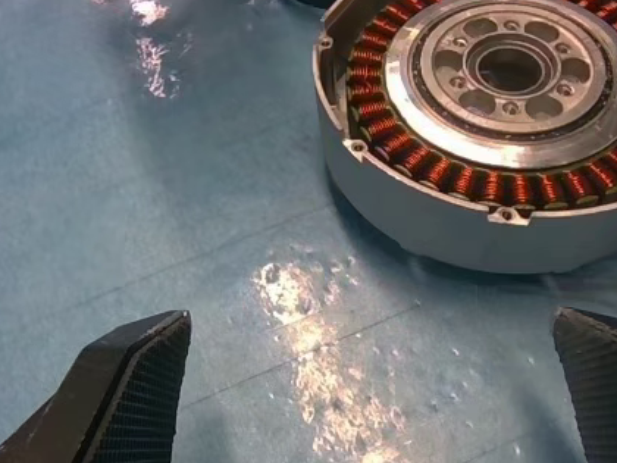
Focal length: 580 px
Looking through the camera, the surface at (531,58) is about 146 millimeters away.
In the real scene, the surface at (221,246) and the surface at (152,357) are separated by 75 millimeters, point to point.
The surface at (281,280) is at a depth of 149 millimeters.
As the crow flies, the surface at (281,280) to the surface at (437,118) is 55 millimeters.
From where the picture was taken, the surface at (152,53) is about 196 millimeters away.
